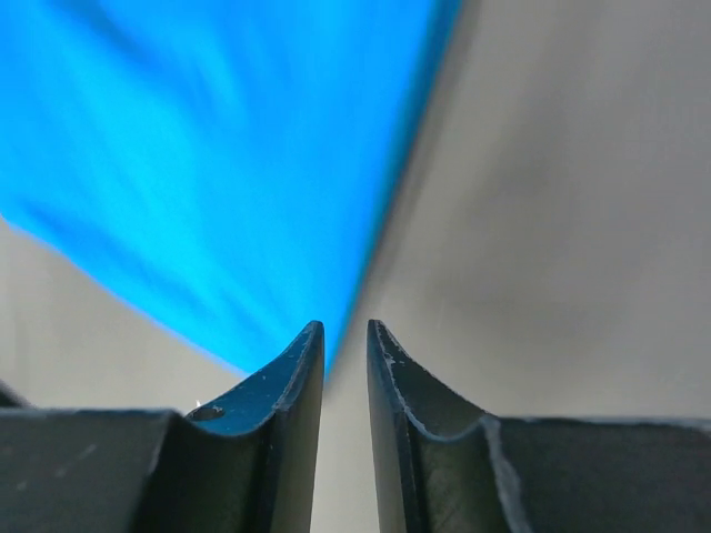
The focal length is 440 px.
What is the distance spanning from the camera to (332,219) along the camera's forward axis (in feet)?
0.55

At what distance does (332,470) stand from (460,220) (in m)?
0.15

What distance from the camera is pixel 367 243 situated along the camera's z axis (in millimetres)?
168

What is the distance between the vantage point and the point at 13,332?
33.1cm

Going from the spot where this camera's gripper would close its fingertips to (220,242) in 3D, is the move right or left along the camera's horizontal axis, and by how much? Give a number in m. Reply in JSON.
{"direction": "left", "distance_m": 0.057}

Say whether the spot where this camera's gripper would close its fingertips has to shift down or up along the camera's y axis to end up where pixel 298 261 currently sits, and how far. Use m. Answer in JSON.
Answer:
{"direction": "up", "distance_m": 0.024}

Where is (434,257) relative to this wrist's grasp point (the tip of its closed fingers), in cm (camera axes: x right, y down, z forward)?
(3.4, -2.5, 1.5)

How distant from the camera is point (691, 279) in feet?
0.43

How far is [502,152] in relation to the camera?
0.14 m

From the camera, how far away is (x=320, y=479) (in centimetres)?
23.2

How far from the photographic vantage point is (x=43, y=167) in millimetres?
235

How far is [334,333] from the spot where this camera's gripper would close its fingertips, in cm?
4.1

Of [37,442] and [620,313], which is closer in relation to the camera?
[37,442]

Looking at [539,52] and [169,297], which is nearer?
[539,52]

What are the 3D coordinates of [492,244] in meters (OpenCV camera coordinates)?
(0.048, -0.009, 0.153)

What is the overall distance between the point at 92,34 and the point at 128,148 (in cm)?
4.8

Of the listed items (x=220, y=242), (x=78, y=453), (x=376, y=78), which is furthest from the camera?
(x=220, y=242)

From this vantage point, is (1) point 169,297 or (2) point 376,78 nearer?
(2) point 376,78

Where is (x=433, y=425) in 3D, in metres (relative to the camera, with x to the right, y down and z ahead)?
(0.012, 0.024, 0.068)

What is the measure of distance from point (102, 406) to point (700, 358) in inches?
13.54

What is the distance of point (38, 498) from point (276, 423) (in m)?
0.04

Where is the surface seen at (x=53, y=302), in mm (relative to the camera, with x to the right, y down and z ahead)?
(-204, 22, 291)

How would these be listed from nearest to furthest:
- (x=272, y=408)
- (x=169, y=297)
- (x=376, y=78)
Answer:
1. (x=272, y=408)
2. (x=376, y=78)
3. (x=169, y=297)

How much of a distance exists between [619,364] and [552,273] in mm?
39

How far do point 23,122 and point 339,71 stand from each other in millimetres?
190

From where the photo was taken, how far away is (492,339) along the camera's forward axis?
6.48 inches

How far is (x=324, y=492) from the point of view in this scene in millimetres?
234
